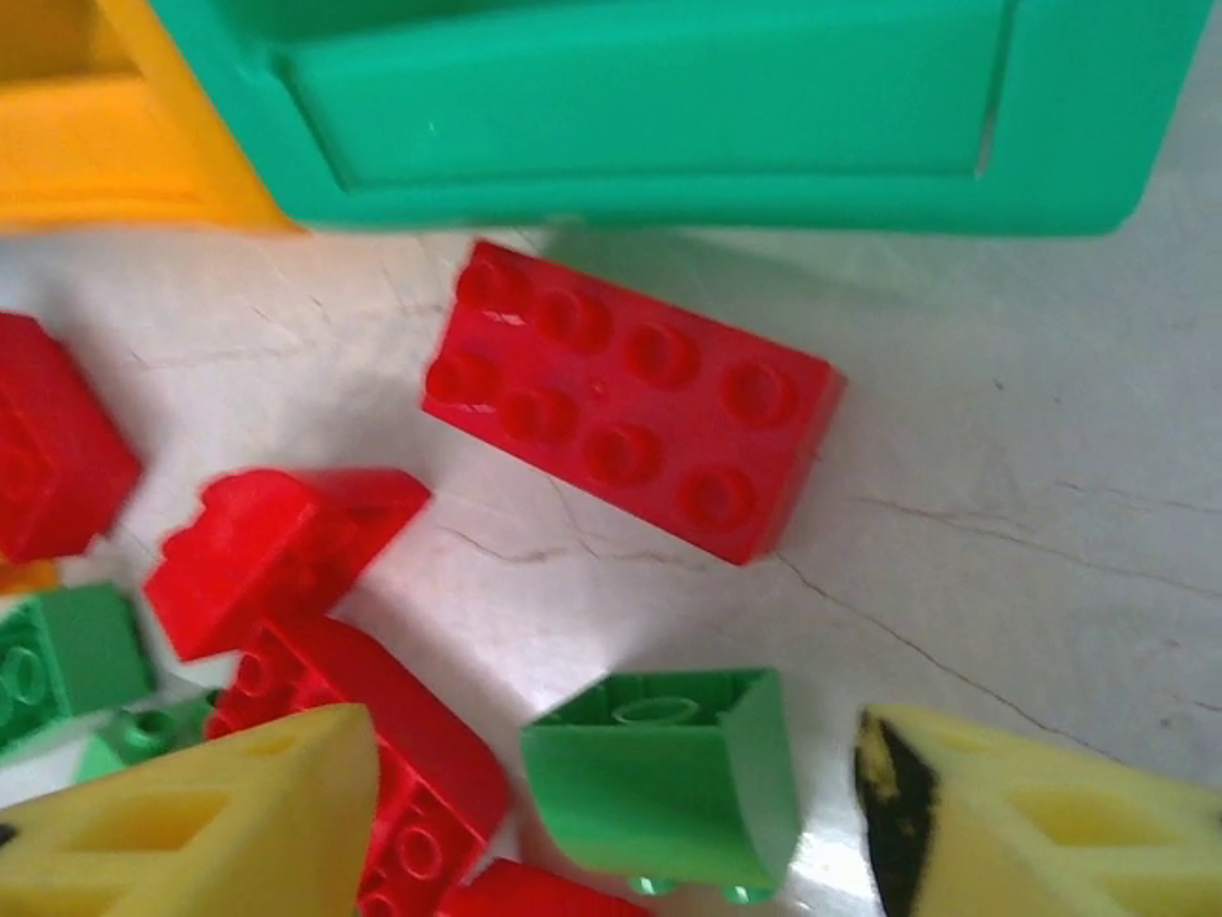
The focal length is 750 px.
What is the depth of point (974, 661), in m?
0.111
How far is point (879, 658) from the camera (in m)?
0.117
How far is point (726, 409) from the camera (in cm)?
10.6
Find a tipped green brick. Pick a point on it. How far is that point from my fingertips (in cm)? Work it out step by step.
Where the fingertips would meet: pixel (614, 744), depth ≈ 9.3 cm
Tipped green brick: pixel (659, 774), depth ≈ 10.0 cm
Ahead = object depth - fingertip depth = 10.0 - 9.3 = 0.7 cm
Right of the fingertips ≈ 0.6 cm
Down from the fingertips ≈ 0.7 cm
Distance = sqrt(ahead^2 + right^2 + down^2) = sqrt(0.7^2 + 0.6^2 + 0.7^2) = 1.2 cm
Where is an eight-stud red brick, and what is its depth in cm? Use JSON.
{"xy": [631, 402], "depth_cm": 11.5}
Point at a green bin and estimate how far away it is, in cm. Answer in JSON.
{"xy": [650, 115], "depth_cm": 9.0}
